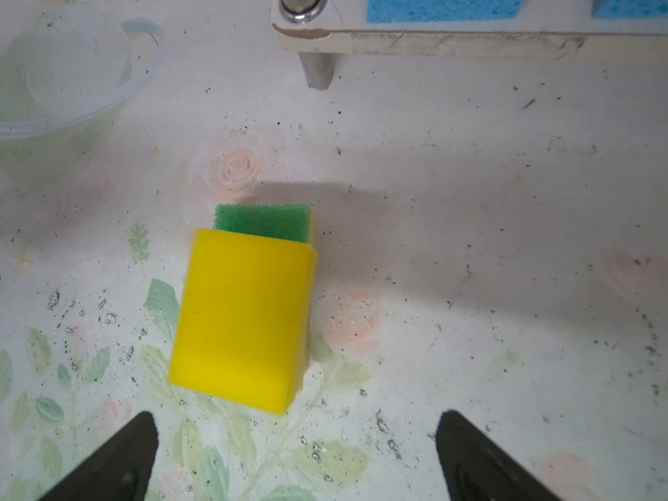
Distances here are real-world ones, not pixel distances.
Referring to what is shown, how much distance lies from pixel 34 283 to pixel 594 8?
0.452 meters

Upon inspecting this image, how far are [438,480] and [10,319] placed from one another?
0.403 metres

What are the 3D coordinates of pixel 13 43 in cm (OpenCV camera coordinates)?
(-36.6, -22.3, 29.5)

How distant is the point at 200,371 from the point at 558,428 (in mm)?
222

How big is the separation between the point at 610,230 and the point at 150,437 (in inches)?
10.71

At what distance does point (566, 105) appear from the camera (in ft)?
0.733

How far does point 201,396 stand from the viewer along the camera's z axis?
8.58 inches

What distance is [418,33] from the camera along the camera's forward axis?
0.563 feet

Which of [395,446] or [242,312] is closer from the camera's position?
[242,312]

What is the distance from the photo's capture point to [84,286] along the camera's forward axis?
0.242m

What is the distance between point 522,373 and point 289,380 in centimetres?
15.5

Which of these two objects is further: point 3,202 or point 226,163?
point 3,202

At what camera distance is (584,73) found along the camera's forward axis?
22.5cm

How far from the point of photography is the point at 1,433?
23.1cm

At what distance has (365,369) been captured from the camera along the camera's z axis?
0.689 feet

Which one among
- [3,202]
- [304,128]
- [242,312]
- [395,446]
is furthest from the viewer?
[3,202]

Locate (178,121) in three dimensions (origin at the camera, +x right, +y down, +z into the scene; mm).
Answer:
(-146, -112, 256)

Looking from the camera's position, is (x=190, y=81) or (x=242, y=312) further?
(x=190, y=81)

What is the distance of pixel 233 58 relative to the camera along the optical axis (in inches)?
10.17

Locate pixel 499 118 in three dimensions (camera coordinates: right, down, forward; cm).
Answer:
(11.5, -8.7, 22.7)

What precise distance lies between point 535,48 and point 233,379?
23.0 centimetres

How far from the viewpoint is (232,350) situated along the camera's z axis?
5.87 inches

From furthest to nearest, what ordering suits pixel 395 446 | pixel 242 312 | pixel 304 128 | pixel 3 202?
1. pixel 3 202
2. pixel 304 128
3. pixel 395 446
4. pixel 242 312
